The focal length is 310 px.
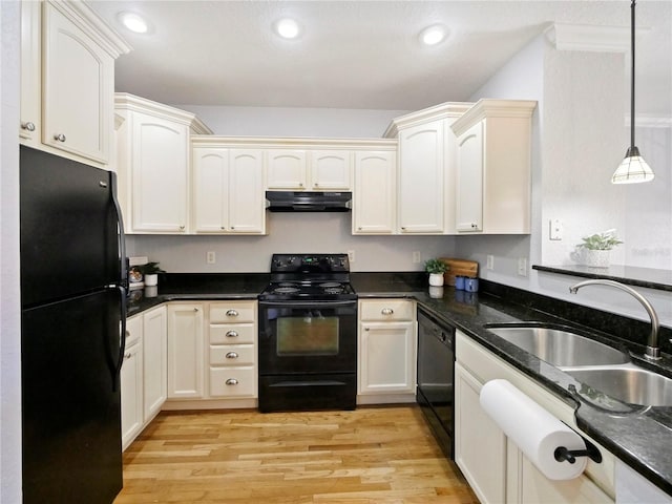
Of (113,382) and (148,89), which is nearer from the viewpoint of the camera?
(113,382)

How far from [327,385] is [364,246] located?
4.28 feet

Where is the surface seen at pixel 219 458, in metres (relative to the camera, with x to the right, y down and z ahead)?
(-0.71, 1.26, 1.87)

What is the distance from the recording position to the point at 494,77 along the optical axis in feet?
7.76

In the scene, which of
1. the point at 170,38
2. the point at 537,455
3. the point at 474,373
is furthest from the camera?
the point at 170,38

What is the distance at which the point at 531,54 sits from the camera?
6.35 feet

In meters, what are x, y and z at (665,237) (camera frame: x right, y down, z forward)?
(2.57, -0.11, 2.39)

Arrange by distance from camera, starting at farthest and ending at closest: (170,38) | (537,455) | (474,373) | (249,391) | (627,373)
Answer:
1. (249,391)
2. (170,38)
3. (474,373)
4. (627,373)
5. (537,455)

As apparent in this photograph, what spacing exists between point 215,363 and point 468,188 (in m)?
2.28

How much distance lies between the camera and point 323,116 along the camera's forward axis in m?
2.95

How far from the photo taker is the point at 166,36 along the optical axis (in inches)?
75.2

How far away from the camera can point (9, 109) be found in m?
0.91

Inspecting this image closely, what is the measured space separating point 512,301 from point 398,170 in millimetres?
1355

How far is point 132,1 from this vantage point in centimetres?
165

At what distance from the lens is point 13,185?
0.91 metres

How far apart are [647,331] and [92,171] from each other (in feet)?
7.89

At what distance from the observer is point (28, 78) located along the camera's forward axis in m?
1.08

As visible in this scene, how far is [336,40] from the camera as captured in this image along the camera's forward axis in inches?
76.4

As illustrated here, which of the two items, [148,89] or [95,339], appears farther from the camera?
[148,89]

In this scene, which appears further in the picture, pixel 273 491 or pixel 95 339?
pixel 273 491

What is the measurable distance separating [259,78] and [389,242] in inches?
70.5

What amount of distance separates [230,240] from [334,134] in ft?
4.68

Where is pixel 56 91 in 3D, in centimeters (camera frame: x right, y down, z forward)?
(-108, -62, 118)
